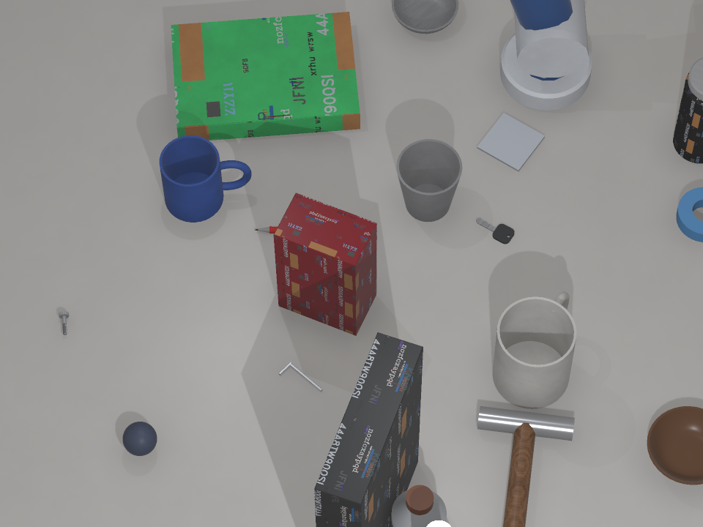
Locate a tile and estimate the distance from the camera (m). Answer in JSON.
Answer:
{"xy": [510, 142], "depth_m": 2.856}

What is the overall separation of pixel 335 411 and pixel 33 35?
663 millimetres

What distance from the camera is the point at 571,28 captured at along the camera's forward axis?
109.12 inches

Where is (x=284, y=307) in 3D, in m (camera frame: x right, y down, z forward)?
(-0.080, 0.052, 2.743)

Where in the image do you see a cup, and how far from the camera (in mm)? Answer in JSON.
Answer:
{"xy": [428, 178], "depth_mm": 2819}

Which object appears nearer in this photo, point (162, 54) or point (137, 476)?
point (137, 476)

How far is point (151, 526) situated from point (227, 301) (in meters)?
0.30

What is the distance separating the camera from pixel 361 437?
234.3 cm

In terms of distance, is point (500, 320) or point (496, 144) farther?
point (496, 144)

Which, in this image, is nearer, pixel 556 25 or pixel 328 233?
pixel 328 233

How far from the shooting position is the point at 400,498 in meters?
2.51

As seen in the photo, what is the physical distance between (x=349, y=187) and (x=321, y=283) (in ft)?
0.71

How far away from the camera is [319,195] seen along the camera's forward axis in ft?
9.27

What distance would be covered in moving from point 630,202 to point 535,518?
440mm

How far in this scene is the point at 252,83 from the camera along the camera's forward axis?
2864mm

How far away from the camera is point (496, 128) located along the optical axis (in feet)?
9.40

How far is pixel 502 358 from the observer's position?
2.61m

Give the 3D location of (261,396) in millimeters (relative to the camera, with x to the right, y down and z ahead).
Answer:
(-106, 156, 2690)

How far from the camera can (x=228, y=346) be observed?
2.72m
